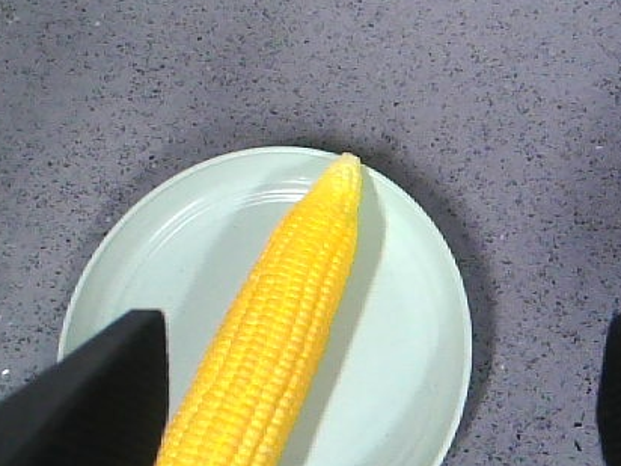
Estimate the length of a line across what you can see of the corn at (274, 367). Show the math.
Physical size ~ 4.5 cm
Endpoints: (213, 342), (310, 382)
Apparent size = sqrt((310 - 213)**2 + (382 - 342)**2) = 105 px
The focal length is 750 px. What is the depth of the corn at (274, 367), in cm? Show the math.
Depth = focal length * physical size / apparent size = 750 * 4.5 / 105 = 32.1 cm
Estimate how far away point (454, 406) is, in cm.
32.7
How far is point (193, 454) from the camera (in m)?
0.307
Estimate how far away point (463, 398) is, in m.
0.326
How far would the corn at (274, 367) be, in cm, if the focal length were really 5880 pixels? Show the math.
Depth = focal length * physical size / apparent size = 5880 * 4.5 / 105 = 252.0 cm
